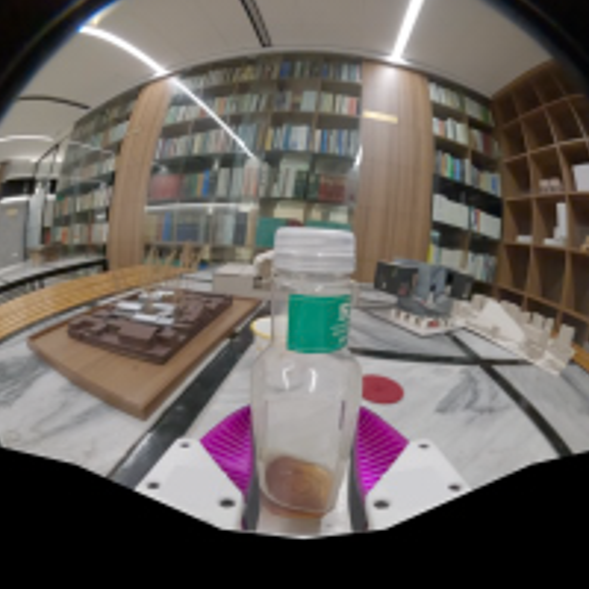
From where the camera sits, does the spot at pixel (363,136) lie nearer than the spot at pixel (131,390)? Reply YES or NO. NO
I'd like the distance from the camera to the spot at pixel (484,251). Looks like 2.38 metres.
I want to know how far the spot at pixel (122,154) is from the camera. Roughly 2.39 metres from the viewpoint.
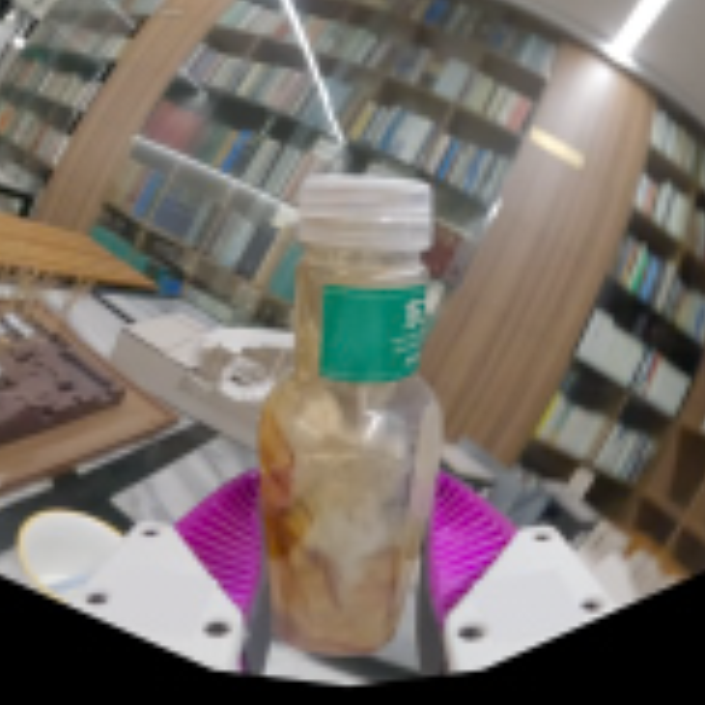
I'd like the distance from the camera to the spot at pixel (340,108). Looks like 2.13 metres.
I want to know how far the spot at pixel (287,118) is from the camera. Roughly 2.18 metres from the viewpoint.
